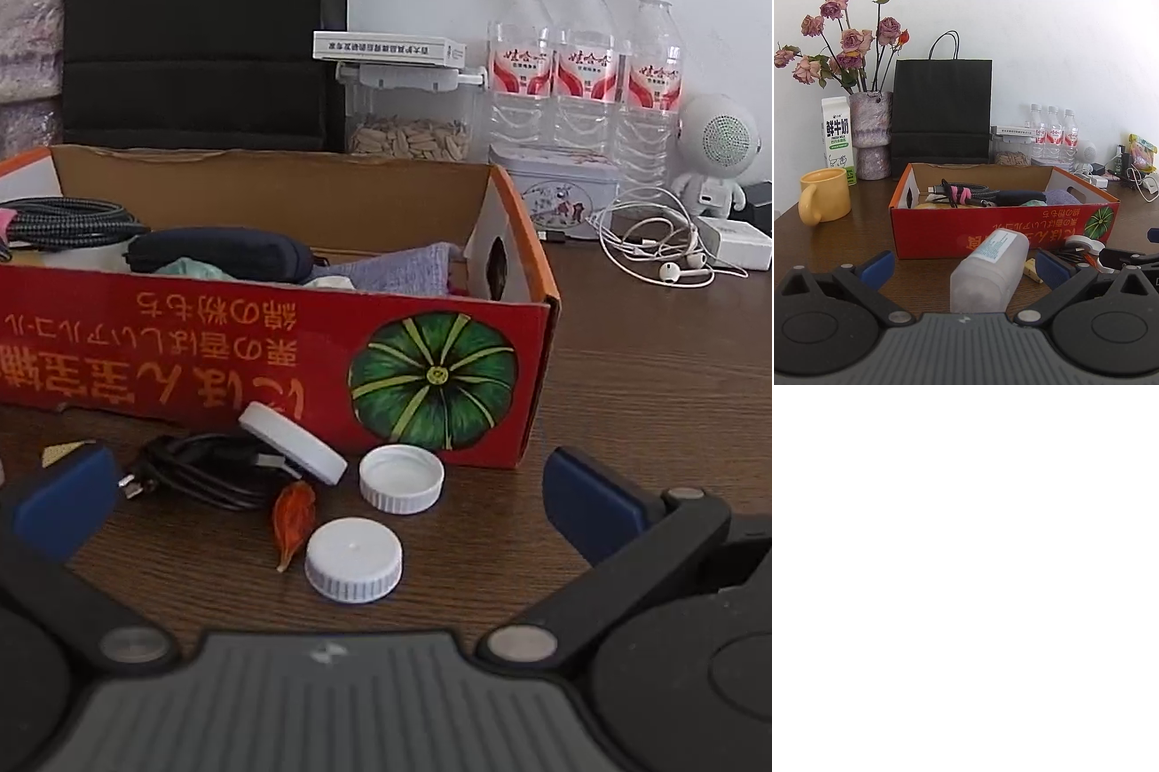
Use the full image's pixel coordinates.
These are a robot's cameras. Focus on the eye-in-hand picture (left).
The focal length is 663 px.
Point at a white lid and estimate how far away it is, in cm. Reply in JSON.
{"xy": [291, 444], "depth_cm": 21.1}
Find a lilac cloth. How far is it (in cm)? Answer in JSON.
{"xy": [401, 269], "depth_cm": 32.1}
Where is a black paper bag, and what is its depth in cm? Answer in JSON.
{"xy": [200, 1], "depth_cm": 52.4}
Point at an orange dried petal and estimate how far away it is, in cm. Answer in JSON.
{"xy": [293, 518], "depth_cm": 20.6}
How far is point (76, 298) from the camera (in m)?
0.238
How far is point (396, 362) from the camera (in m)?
0.229
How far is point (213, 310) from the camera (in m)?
0.231
